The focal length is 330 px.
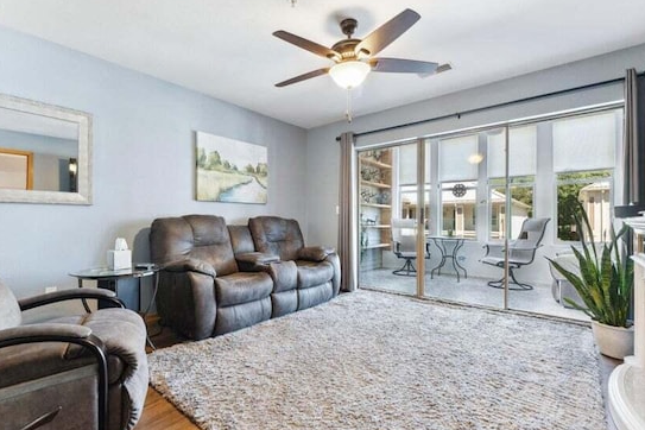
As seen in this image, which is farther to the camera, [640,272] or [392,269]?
[392,269]

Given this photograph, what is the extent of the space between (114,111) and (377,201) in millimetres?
3584

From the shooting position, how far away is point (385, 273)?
5.24m

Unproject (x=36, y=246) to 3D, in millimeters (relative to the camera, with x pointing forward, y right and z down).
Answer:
(2573, -2337, 258)

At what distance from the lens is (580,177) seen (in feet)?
15.2

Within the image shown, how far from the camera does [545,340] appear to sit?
2818 mm

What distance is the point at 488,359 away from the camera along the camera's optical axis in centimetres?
241

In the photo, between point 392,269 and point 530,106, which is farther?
point 392,269

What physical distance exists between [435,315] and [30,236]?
12.4ft

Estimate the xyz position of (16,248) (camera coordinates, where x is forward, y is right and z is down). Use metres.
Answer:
(2.47, -2.41, 0.27)

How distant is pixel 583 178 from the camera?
15.1 ft

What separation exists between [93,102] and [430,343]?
363 centimetres

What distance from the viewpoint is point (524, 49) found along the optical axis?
9.78ft

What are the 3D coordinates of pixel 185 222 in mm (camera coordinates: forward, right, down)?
(3369, -1433, 82)

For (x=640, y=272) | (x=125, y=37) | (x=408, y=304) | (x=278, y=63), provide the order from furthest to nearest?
(x=408, y=304), (x=278, y=63), (x=125, y=37), (x=640, y=272)

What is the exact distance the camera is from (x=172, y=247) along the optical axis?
3134mm

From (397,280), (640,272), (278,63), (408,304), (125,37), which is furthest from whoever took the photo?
(397,280)

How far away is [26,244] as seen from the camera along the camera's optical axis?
99.3 inches

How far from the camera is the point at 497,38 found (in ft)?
9.15

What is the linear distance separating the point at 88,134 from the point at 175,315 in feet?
5.87

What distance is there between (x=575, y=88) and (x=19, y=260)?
5093 mm

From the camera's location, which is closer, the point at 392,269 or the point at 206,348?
the point at 206,348

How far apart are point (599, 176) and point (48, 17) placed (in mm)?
6049
